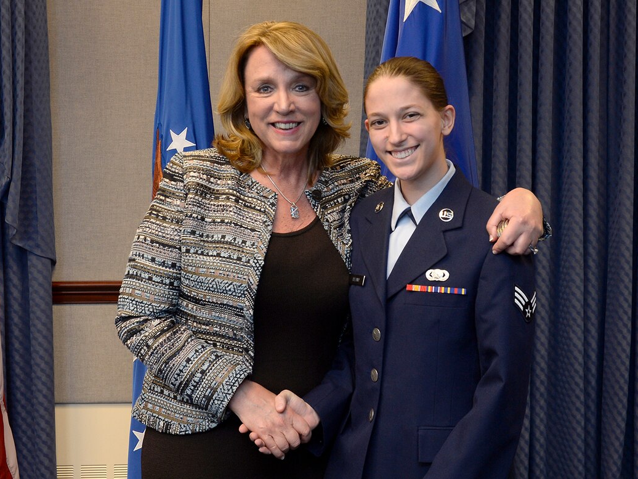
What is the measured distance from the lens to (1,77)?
8.38 feet

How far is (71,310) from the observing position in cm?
291

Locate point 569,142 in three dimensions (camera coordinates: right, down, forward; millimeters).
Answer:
(1042, -405, 2768)

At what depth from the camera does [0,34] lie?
2.55 metres

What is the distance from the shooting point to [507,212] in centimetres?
130

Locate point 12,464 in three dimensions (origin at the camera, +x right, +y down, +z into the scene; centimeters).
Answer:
(-120, 88, 260)

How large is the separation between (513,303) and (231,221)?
0.69 metres

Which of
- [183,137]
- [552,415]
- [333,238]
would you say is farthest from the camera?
[552,415]

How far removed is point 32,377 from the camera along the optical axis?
106 inches

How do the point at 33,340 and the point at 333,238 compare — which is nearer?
the point at 333,238

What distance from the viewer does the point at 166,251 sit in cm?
156

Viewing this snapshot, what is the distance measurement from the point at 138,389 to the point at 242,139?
116 cm

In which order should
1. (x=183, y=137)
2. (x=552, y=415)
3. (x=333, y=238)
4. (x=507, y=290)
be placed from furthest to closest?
(x=552, y=415)
(x=183, y=137)
(x=333, y=238)
(x=507, y=290)

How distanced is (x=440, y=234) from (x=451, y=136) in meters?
0.91

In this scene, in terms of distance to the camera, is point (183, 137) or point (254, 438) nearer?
point (254, 438)

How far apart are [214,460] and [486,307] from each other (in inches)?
29.1

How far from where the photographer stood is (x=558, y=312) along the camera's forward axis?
9.29ft

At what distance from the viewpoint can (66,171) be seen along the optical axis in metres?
2.91

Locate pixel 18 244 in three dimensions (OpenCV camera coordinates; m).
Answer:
(-1.19, 0.02, 2.63)

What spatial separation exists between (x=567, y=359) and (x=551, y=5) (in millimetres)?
1460

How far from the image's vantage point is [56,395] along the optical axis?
2.91m

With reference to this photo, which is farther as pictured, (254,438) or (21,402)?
(21,402)

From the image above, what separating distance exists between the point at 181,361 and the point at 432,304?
572mm
